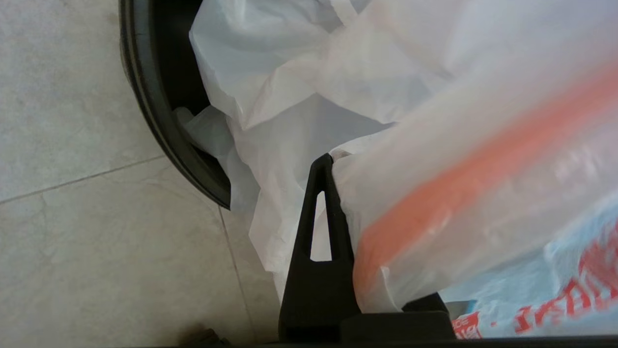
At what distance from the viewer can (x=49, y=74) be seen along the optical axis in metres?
0.330

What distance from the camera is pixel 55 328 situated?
390mm

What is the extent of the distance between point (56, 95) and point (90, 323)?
28.7 centimetres

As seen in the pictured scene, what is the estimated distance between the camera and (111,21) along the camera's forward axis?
34.9cm

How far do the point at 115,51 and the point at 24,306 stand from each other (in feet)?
1.018

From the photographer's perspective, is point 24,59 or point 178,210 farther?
point 178,210

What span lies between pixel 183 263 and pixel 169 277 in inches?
1.03

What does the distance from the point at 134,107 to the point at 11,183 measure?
0.471 feet

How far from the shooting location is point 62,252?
0.374 meters

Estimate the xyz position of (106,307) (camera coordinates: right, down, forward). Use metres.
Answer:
(-0.266, 0.176, 0.416)

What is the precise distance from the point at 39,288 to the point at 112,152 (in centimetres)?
17.9

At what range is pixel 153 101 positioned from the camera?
15.7 centimetres

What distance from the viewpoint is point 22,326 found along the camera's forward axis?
37.1cm

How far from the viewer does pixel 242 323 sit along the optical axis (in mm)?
550

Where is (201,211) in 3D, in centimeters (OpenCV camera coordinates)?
(-15.4, 5.3, 45.5)

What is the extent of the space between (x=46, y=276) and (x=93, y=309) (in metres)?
0.071

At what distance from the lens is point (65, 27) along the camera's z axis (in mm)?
329

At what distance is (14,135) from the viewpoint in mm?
326

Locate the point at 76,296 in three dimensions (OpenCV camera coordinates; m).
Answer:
(-0.289, 0.152, 0.394)

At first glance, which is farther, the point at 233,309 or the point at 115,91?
the point at 233,309

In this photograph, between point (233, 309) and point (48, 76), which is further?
point (233, 309)
